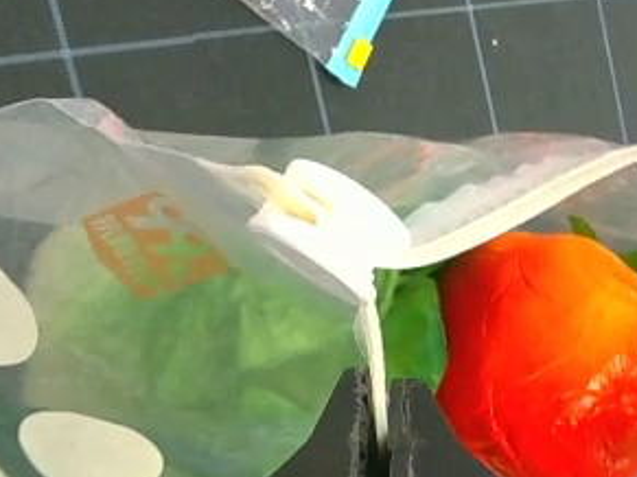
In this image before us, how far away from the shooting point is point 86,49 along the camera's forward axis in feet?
1.151

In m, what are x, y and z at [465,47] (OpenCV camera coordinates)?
(0.077, -0.100, 0.450)

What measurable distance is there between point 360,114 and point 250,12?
0.069 m

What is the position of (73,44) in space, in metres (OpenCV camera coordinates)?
(-0.094, -0.075, 0.349)

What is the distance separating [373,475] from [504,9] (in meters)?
0.410

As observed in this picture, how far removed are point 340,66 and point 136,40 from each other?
0.094 m

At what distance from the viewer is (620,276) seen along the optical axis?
0.658 ft

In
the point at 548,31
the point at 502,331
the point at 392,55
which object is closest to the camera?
the point at 502,331

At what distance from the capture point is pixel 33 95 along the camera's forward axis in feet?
1.110

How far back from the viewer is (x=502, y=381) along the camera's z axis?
7.96 inches

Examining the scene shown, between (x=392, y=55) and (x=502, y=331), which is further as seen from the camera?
(x=392, y=55)

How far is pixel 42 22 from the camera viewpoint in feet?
1.127

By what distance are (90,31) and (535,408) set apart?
0.240 meters

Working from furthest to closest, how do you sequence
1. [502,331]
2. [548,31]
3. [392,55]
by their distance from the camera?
1. [548,31]
2. [392,55]
3. [502,331]

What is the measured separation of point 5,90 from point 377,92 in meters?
0.169

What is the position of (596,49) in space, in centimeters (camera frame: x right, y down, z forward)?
(16.5, -11.2, 50.2)

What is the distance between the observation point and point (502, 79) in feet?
1.517

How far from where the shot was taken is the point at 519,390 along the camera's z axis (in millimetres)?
200

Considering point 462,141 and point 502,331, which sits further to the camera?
point 462,141

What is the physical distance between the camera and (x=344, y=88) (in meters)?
0.411

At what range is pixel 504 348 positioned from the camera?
0.663 feet

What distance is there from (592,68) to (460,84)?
0.103m
